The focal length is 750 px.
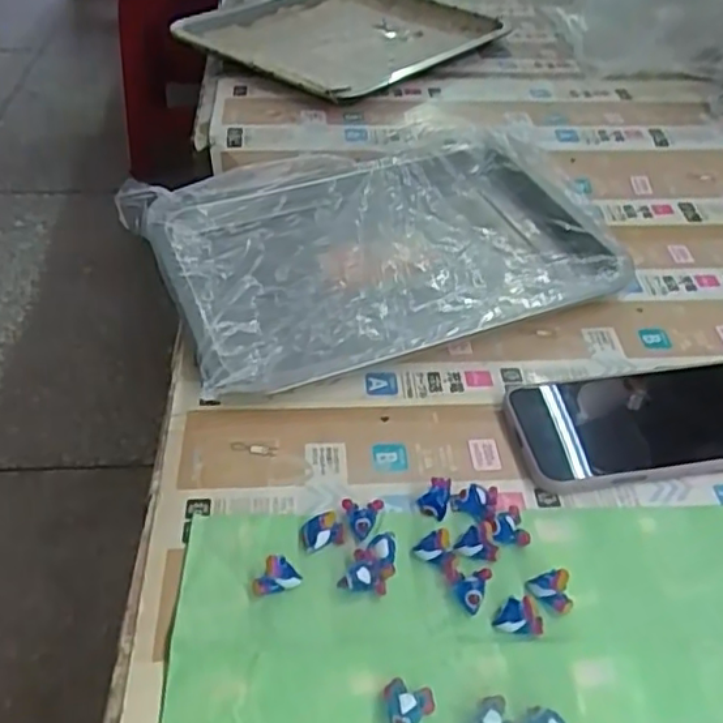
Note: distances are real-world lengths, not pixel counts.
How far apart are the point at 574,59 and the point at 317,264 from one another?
17.48 inches

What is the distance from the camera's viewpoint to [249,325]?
0.488 m

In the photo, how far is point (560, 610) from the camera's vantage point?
0.361 meters

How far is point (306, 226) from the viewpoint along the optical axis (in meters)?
0.577

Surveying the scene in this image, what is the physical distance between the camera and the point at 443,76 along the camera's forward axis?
788 mm

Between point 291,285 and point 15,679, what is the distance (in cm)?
86.3

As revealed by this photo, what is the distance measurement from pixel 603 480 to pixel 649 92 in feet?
1.683

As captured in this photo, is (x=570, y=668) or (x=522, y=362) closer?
(x=570, y=668)

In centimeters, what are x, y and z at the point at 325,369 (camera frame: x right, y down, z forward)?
(-2.1, 0.5, 44.4)

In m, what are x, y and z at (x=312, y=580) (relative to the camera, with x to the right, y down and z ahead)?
(-0.024, 0.108, 0.370)

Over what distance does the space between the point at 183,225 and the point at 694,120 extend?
0.491 m

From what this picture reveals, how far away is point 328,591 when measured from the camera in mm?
366

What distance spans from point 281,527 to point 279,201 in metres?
0.292

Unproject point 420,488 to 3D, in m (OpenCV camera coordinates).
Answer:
(0.033, 0.070, 0.412)

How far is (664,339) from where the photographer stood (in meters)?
0.510

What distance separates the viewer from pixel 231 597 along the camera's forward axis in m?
0.361

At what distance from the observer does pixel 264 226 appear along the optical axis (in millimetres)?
577

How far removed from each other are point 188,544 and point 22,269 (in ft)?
5.561

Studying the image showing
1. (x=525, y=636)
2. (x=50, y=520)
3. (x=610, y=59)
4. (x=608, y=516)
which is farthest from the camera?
(x=50, y=520)

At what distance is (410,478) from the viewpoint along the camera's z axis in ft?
1.363

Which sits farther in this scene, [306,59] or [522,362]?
[306,59]

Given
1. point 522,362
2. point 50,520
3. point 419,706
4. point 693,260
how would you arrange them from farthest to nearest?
point 50,520
point 693,260
point 522,362
point 419,706
